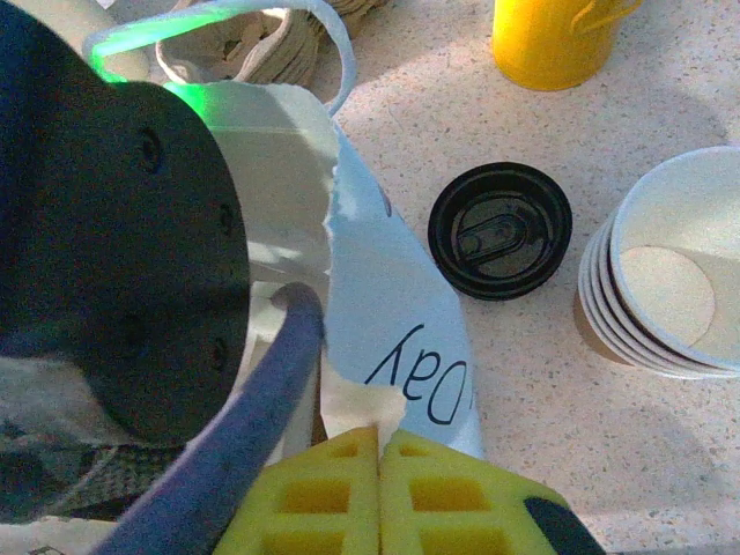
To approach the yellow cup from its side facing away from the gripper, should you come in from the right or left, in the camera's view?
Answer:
right
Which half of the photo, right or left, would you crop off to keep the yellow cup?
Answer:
left
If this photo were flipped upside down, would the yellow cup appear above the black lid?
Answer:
no
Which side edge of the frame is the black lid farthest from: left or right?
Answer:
left
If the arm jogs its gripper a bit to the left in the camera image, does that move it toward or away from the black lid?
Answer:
away from
